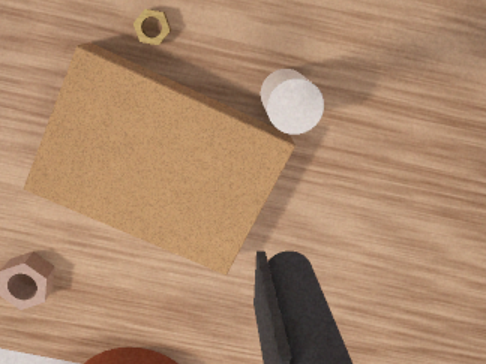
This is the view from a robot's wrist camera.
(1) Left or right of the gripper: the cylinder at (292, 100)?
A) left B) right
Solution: B
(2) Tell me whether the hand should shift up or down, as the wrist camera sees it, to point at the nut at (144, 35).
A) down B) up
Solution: B
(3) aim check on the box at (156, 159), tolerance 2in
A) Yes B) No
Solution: A
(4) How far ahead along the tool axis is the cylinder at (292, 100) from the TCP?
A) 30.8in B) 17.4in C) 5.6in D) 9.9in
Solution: C
